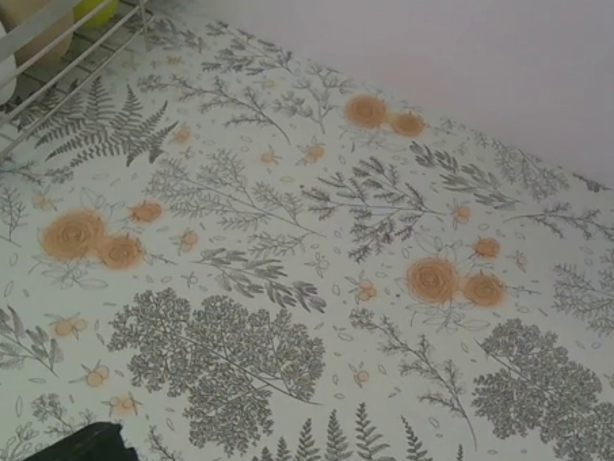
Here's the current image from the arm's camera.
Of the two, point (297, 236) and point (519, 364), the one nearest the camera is point (519, 364).
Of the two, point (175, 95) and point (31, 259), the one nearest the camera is point (31, 259).
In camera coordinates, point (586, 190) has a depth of 48.2cm.
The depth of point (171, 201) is 49.7cm.
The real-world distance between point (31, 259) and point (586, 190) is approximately 45.3cm.
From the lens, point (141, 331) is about 43.7cm away.
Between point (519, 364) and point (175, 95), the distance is 38.4cm.
